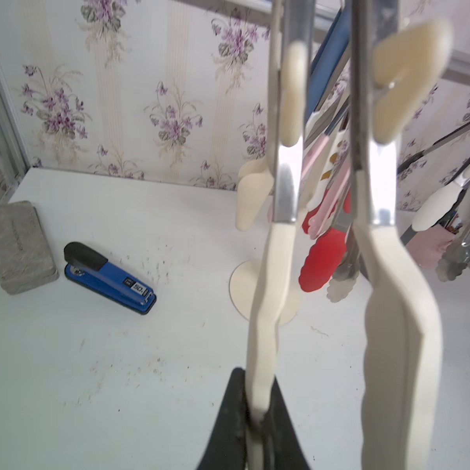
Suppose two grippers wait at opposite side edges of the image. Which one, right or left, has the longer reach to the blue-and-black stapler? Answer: right
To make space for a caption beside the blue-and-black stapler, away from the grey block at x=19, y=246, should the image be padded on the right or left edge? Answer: right
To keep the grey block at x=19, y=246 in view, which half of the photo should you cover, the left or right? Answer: right
